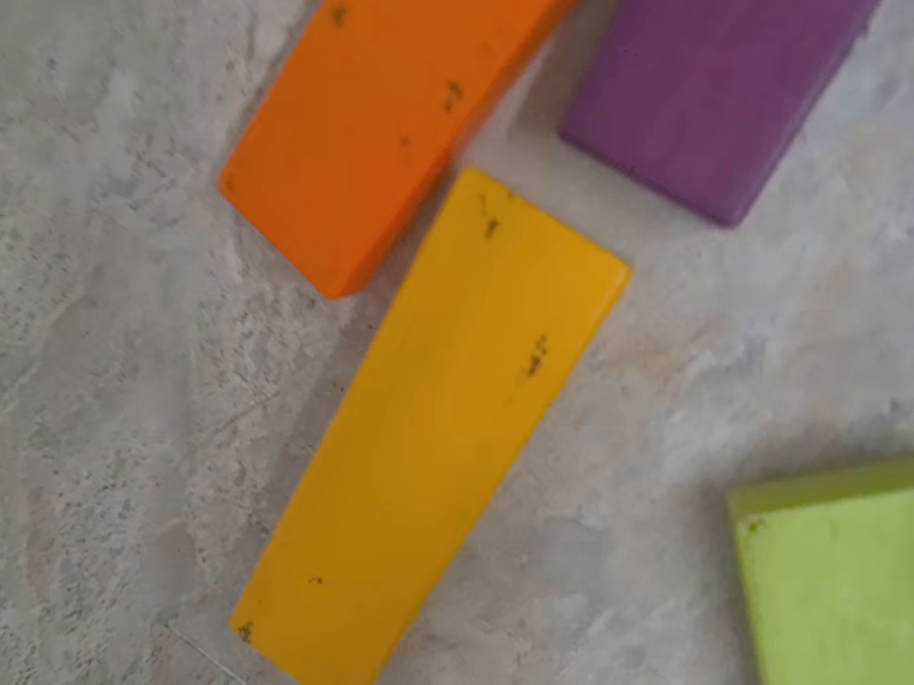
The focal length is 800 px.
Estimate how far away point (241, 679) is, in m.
0.173
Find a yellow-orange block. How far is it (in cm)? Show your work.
Location: (510, 288)
Endpoints: (273, 663), (551, 217)
Apparent span = sqrt((551 - 273)^2 + (663 - 217)^2) = 526 px
Real span ≈ 8.8 cm
Depth = focal length * real span / apparent span = 800 * 8.8 / 526 = 13.4 cm
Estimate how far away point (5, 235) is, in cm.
16.7
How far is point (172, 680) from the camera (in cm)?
17.9
